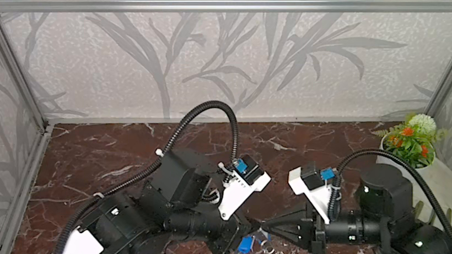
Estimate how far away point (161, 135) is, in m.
1.216
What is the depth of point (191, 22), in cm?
103.7
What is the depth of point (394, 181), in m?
0.564
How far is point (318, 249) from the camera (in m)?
0.621
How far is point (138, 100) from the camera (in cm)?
123.1
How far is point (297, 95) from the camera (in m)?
1.229
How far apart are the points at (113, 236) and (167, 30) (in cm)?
72.6
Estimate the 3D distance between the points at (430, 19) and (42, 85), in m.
1.069
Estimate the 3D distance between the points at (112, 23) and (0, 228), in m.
0.606
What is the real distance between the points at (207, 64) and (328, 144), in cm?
42.1
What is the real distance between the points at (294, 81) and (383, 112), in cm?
32.1
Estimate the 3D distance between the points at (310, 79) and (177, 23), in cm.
41.3
